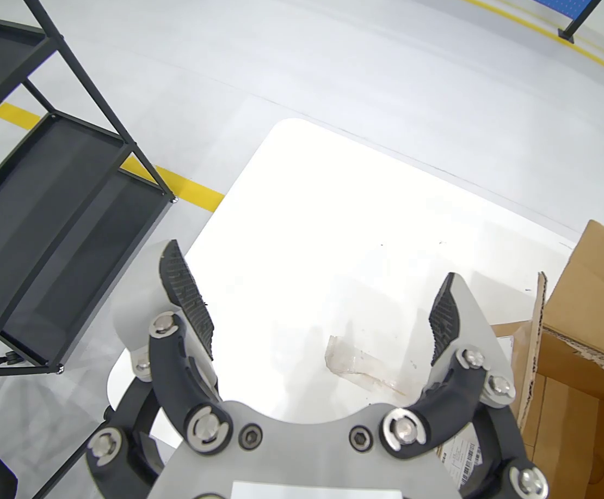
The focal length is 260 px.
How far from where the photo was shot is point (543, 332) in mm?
265

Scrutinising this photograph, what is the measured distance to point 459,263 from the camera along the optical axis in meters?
0.459

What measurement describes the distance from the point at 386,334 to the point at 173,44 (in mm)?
1949

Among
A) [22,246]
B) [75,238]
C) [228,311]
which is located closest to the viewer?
[228,311]

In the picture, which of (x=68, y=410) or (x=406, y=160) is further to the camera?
(x=406, y=160)

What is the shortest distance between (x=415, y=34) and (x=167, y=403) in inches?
91.13

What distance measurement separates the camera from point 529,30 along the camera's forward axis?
1.807 m

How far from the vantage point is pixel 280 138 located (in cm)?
52.4

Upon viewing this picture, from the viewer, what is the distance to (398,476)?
0.170 ft

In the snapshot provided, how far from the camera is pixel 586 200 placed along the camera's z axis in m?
1.298

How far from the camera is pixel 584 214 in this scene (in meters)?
1.269

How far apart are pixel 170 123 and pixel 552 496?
1.739 m

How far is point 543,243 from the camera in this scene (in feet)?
1.592

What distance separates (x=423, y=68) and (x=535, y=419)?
6.075 feet

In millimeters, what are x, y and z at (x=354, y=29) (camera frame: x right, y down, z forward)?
(339, -1423, 1652)

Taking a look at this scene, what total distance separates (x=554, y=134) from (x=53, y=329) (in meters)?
2.642

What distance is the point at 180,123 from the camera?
1295mm

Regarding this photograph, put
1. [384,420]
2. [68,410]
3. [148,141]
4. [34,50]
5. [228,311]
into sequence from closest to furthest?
[384,420], [228,311], [34,50], [68,410], [148,141]

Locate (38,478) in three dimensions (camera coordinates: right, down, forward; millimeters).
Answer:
(-921, 792, 768)

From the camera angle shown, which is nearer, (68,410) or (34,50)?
(34,50)

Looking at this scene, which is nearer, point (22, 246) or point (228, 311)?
point (228, 311)

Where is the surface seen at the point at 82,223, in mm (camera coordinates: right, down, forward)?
(-906, -110, 1043)

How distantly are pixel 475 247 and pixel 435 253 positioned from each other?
84mm
